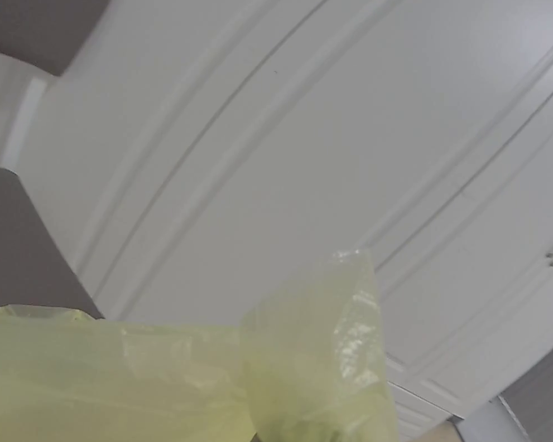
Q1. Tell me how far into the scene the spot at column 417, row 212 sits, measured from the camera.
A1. around 49.4 cm

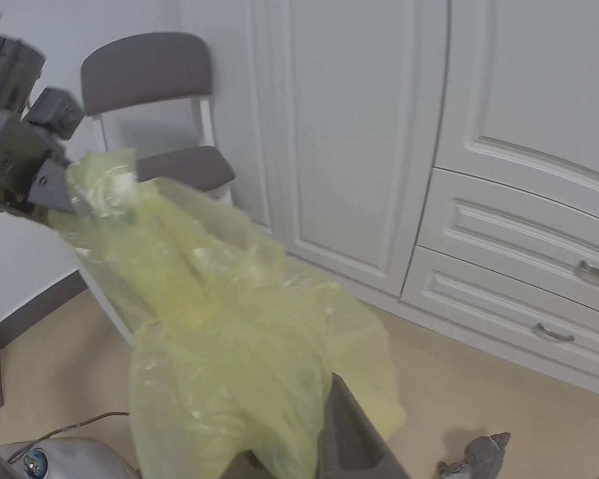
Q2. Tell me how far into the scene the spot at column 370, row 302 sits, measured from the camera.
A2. around 71.6 cm

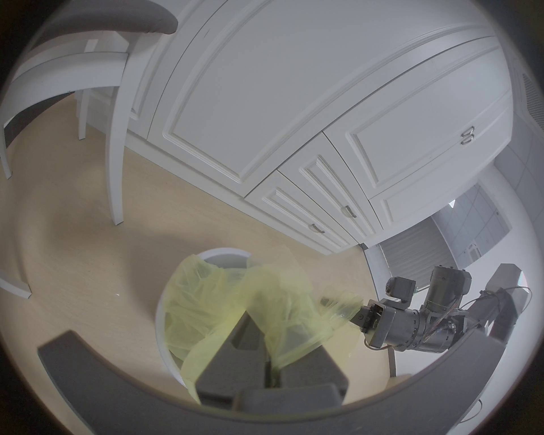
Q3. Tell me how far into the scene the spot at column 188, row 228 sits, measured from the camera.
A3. around 42.8 cm

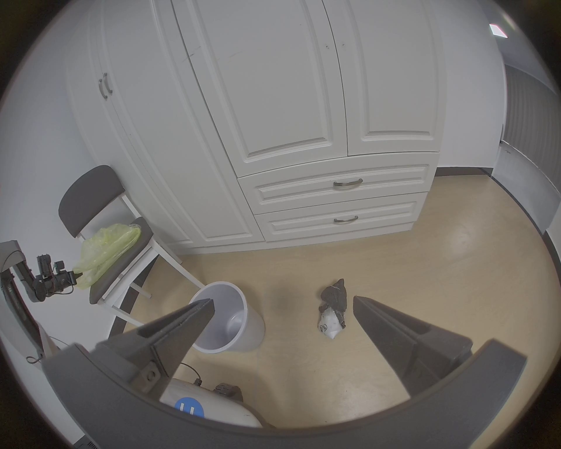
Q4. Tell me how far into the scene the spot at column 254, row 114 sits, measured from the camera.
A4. around 38.2 cm

